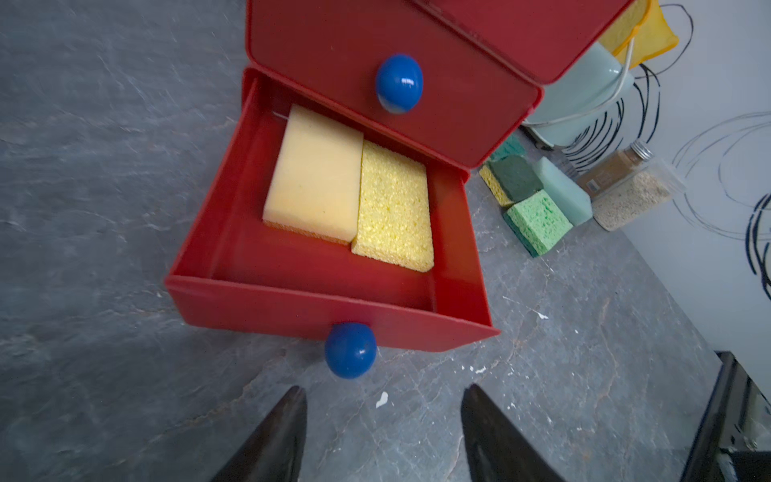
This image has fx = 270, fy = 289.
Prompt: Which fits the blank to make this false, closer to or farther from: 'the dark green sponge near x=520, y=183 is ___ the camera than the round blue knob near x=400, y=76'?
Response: Closer to

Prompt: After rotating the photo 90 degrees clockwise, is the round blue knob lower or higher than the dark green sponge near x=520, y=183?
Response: Higher

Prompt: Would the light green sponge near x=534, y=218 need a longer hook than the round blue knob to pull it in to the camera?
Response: Yes

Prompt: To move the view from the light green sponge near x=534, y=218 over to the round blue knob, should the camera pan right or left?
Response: Left

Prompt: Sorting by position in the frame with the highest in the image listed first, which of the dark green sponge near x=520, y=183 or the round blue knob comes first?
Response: The round blue knob

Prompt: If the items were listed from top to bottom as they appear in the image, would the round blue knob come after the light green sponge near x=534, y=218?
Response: No

